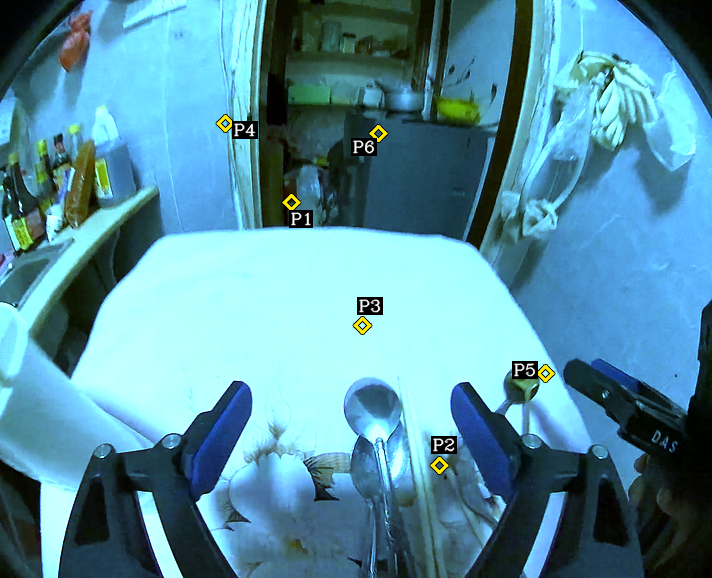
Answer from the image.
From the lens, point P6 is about 791 mm away.
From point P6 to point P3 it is 833 mm.
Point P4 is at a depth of 436 mm.
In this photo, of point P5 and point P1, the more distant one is point P1.
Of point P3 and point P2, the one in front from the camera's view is point P2.
